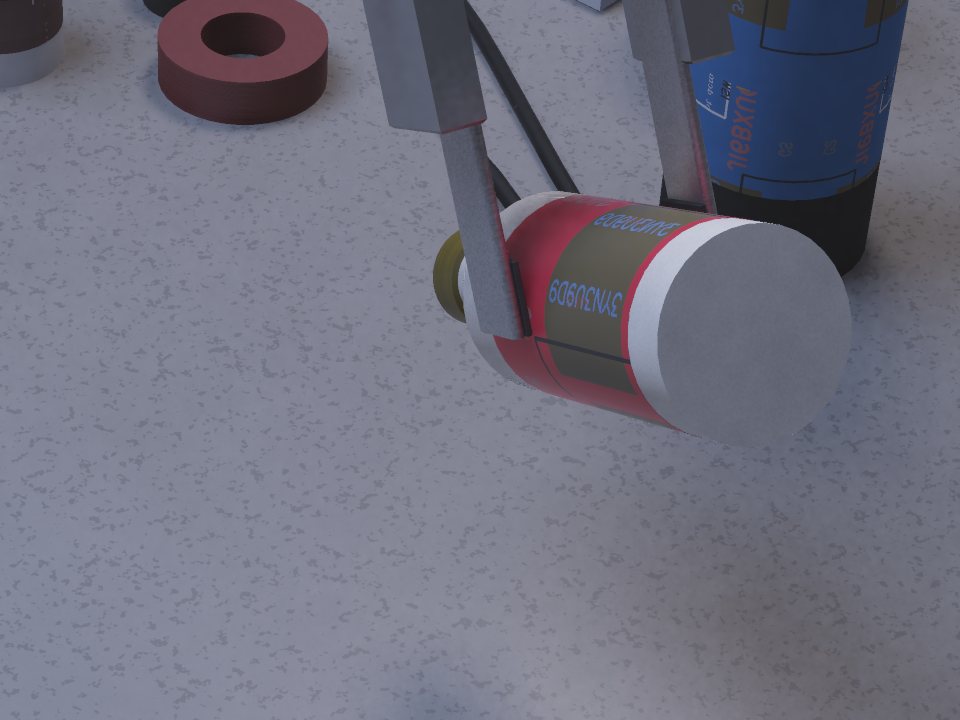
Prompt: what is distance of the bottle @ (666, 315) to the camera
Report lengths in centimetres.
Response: 73.9 centimetres

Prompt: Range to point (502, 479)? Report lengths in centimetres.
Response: 97.5 centimetres

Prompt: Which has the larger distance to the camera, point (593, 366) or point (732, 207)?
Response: point (732, 207)

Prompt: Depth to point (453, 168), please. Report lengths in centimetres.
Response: 80.2 centimetres

